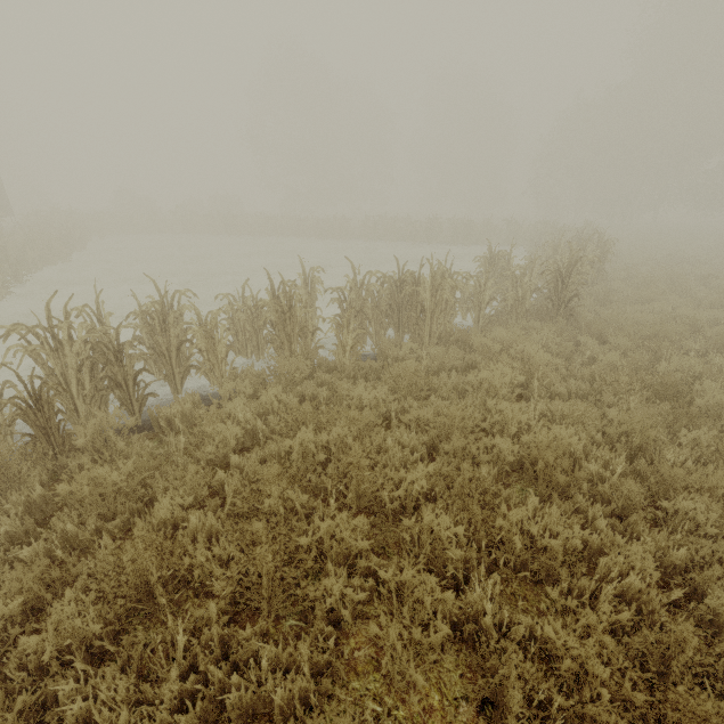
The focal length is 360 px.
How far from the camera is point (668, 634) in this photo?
2.49m

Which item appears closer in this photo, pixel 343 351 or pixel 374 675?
pixel 374 675

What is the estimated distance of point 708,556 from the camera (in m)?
3.28

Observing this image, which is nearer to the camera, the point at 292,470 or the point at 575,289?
the point at 292,470

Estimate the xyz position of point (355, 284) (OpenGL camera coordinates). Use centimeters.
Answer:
(-15, 170, -799)

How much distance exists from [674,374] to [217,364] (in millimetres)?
7368

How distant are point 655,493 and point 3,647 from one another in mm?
6012

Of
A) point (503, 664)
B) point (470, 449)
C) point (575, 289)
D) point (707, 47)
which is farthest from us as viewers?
point (707, 47)

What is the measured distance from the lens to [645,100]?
30.0 meters

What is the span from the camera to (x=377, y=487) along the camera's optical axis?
154 inches

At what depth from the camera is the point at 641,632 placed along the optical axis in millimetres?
2696

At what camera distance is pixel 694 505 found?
3.57 m

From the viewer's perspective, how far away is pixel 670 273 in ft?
43.7

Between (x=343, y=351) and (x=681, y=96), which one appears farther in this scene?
(x=681, y=96)

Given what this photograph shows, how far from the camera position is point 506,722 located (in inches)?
87.8

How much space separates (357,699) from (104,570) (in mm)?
2157

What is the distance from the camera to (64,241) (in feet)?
63.4

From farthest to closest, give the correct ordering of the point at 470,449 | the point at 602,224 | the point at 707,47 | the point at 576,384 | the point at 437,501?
the point at 602,224 → the point at 707,47 → the point at 576,384 → the point at 470,449 → the point at 437,501

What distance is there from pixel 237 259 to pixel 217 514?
20.3 m

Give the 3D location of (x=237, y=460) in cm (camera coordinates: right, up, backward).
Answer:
(-148, -116, -433)
